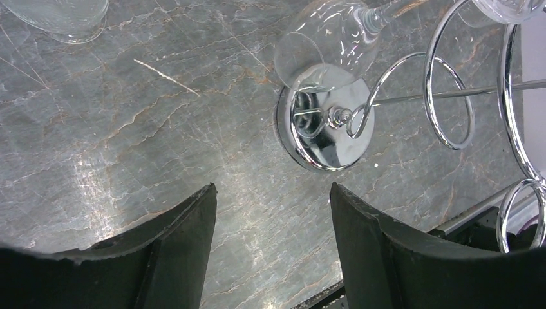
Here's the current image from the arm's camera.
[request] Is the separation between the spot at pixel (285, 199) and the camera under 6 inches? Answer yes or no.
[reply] No.
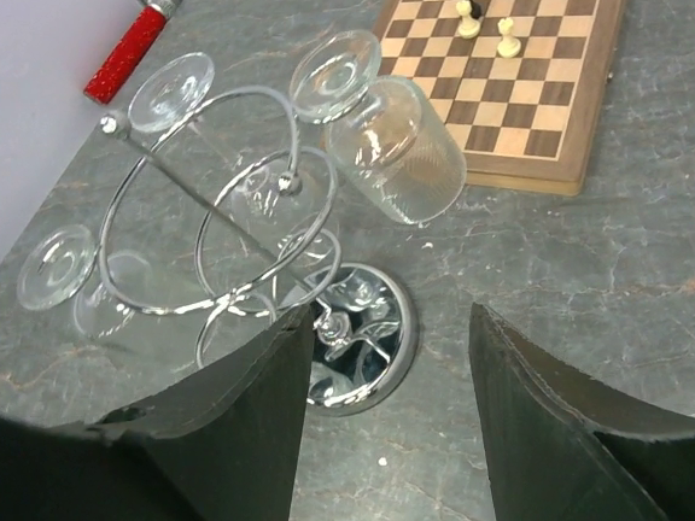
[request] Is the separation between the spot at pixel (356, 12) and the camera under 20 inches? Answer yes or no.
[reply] No.
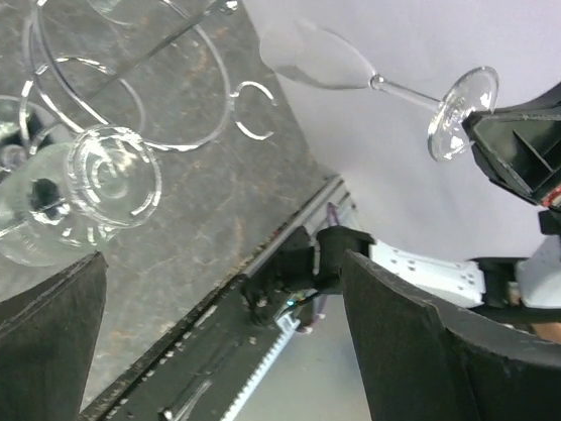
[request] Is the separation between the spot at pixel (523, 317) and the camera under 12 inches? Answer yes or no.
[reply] No.
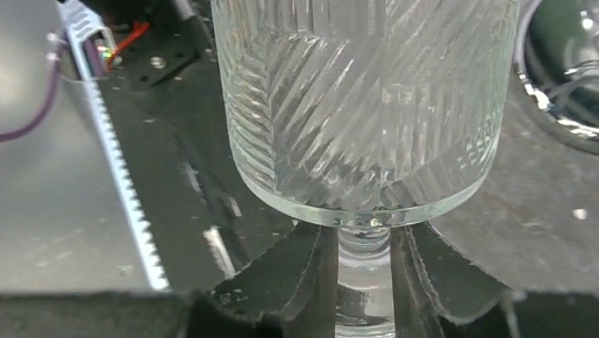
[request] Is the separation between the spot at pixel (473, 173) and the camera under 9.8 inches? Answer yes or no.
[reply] Yes.
